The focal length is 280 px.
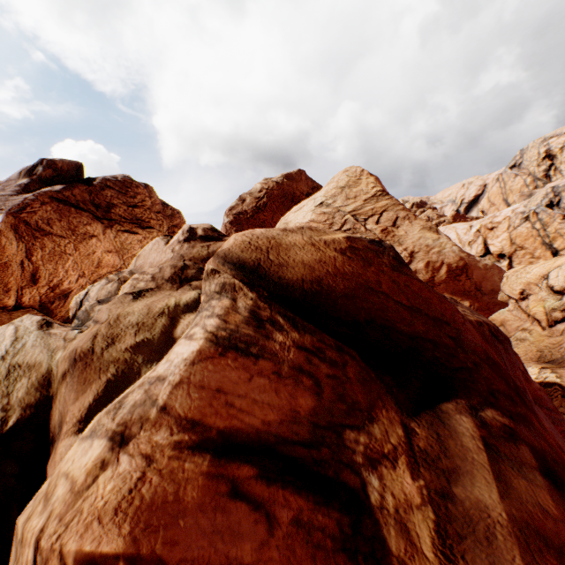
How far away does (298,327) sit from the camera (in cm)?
515

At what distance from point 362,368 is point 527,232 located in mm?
51925

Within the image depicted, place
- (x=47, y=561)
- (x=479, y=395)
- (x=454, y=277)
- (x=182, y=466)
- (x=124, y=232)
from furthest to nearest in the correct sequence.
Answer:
(x=454, y=277)
(x=124, y=232)
(x=479, y=395)
(x=182, y=466)
(x=47, y=561)

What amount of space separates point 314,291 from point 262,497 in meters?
3.31

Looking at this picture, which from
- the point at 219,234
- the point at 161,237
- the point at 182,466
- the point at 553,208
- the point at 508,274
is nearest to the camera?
the point at 182,466

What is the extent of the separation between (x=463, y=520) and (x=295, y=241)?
5.18 meters

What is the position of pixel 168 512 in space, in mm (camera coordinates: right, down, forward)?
(-1065, 2143, 2633)

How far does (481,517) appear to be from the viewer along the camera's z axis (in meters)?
3.58

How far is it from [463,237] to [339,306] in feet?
230

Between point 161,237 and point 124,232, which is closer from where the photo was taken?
point 161,237

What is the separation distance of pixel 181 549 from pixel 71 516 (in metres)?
1.00

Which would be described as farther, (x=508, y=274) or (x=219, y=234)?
(x=508, y=274)

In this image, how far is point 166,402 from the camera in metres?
3.53

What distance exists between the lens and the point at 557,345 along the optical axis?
56.1ft

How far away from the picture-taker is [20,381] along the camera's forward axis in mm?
6332

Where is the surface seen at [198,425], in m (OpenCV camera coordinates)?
(-1.04, 1.77, 3.49)

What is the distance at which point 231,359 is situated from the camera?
434 cm

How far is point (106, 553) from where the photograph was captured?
223cm

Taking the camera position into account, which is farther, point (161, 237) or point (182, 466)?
point (161, 237)

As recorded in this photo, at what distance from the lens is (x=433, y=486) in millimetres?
3857

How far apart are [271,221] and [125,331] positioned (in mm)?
51499

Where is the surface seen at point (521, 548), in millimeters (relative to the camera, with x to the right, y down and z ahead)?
(2808, 3130, 3322)

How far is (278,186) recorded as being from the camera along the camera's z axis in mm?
58188
